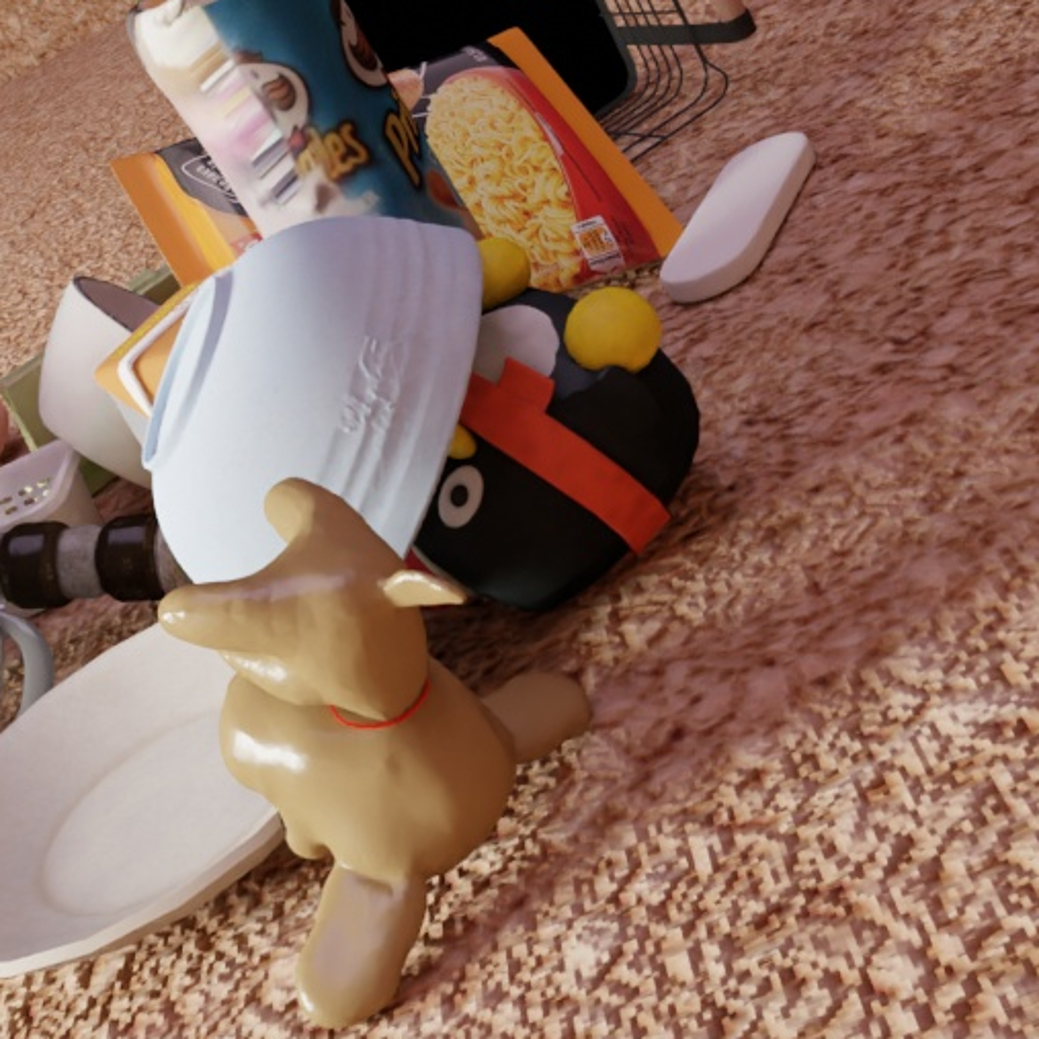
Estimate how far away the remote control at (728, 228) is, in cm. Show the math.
Edge pixels: (795, 132), (684, 304)
Real size parallel to the image plane ≈ 9.1 cm
Apparent size = √((795 - 684)² + (304 - 132)²) = 205 px
Focal length ≈ 1880 px
Depth = focal length × real size / apparent size = 1880 × 9.1 / 205 = 83.5 cm
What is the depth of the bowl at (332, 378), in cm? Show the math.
Edge pixels: (270, 235), (270, 563)
Real size parallel to the image plane ≈ 10.7 cm
Apparent size = 563 - 235 = 328 px
Depth = focal length × real size / apparent size = 1880 × 10.7 / 328 = 61.3 cm
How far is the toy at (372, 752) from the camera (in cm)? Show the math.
Edge pixels: (573, 678), (312, 1022)
Real size parallel to the image plane ≈ 11.9 cm
Apparent size = √((573 - 312)² + (1022 - 678)²) = 432 px
Depth = focal length × real size / apparent size = 1880 × 11.9 / 432 = 51.8 cm
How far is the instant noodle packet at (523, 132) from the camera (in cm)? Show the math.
Edge pixels: (176, 283), (615, 138)
Real size parallel to the image plane ≈ 21.1 cm
Apparent size = √((615 - 176)² + (283 - 138)²) = 462 px
Depth = focal length × real size / apparent size = 1880 × 21.1 / 462 = 85.9 cm
